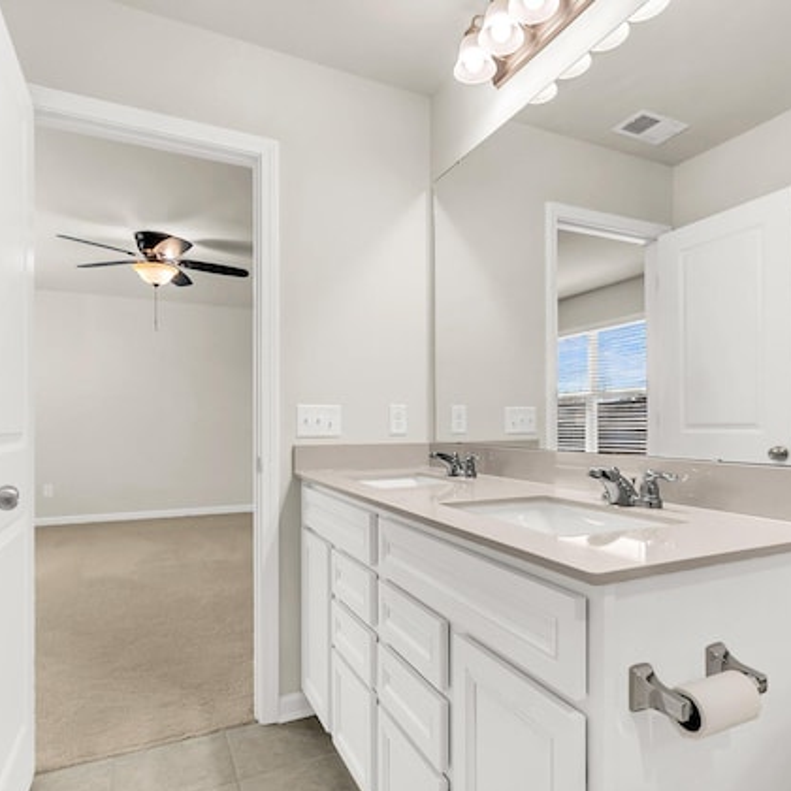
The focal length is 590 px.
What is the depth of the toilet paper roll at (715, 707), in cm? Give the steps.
Edge pixels: (682, 729), (761, 706)
Actual span ~ 10.6 cm
Span in the image = sqrt((761 - 682)**2 + (729 - 706)**2) = 82 px
Distance from the camera = focal length * actual span / span in the image = 590 * 10.6 / 82 = 76.3 cm
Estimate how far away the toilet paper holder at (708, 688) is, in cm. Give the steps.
Edge pixels: (629, 710), (763, 674)
Actual span ~ 18.6 cm
Span in the image = sqrt((763 - 629)**2 + (710 - 674)**2) = 139 px
Distance from the camera = focal length * actual span / span in the image = 590 * 18.6 / 139 = 78.9 cm
